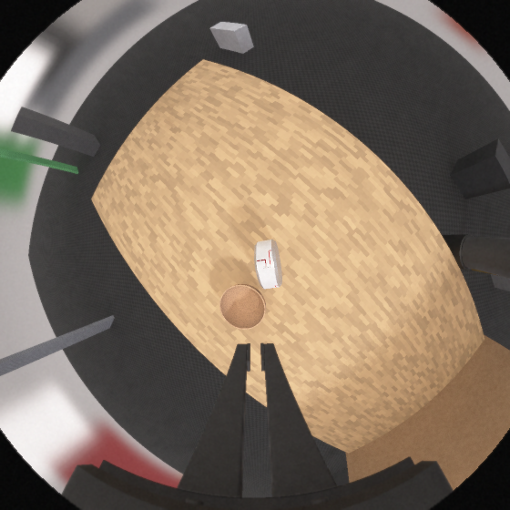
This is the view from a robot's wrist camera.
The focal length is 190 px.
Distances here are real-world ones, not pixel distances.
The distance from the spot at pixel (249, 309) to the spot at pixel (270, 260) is 0.15 m.
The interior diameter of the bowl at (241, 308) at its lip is 0.09 m.
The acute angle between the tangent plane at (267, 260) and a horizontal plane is 15 degrees.
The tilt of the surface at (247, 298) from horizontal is 0 degrees.
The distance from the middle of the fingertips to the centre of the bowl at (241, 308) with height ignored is 0.09 m.
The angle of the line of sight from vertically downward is 12 degrees.
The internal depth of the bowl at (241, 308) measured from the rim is 0.04 m.
